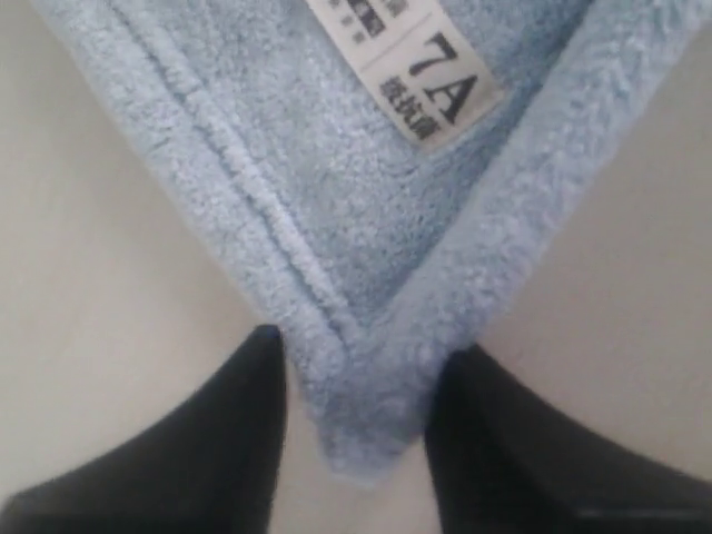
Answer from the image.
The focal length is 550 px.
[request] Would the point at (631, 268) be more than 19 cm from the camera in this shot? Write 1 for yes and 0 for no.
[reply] 0
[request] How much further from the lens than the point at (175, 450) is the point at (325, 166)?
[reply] 4.9 cm
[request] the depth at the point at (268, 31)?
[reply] 11.4 cm
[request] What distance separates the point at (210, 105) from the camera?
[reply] 11.9 cm
